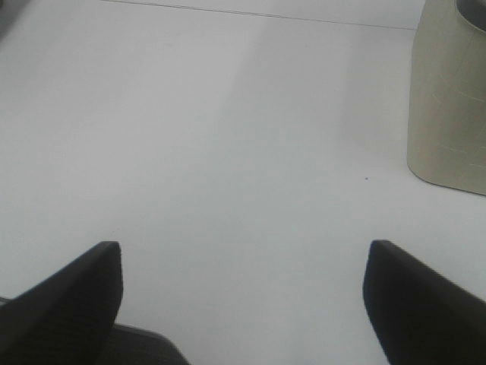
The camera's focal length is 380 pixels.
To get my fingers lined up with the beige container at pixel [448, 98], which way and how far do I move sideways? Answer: Approximately 200 millimetres to the right.
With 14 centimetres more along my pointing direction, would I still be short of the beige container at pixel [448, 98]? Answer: Yes.
